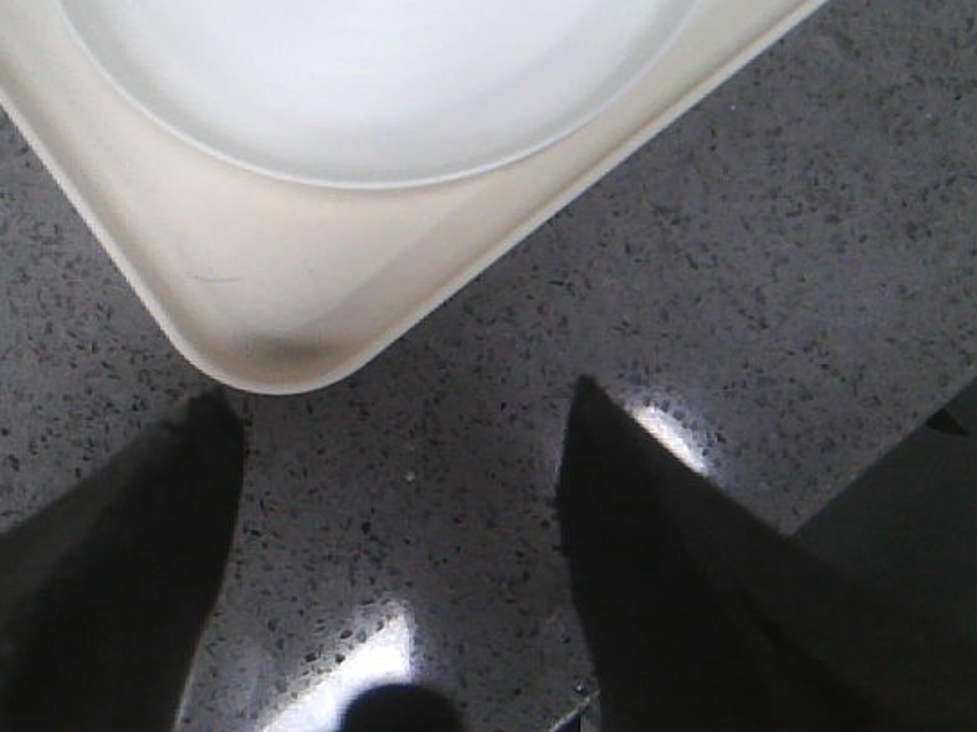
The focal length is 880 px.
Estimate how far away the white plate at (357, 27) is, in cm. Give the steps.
Physical span: about 15.8 cm
Opposite edges: (73, 27), (678, 27)
Span in the image = 678 - 73 = 605 px
Depth = focal length * physical span / span in the image = 880 * 15.8 / 605 = 23.0 cm
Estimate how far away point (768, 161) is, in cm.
22.7
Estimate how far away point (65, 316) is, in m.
0.23
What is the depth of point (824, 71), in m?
0.23
